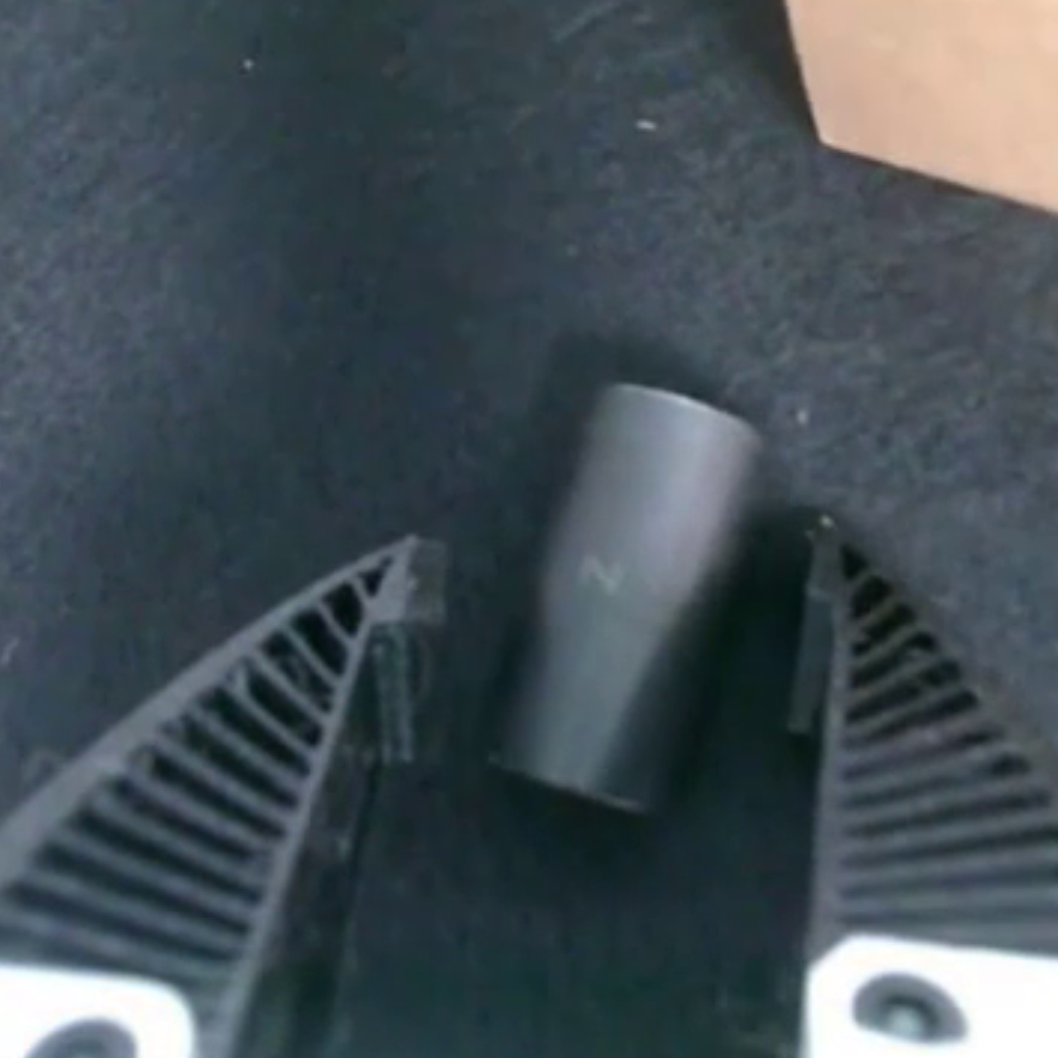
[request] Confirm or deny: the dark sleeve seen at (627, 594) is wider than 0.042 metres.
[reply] no
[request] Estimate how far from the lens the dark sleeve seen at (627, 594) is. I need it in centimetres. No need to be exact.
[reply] about 14 centimetres
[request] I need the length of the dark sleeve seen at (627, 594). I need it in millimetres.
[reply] about 42 millimetres
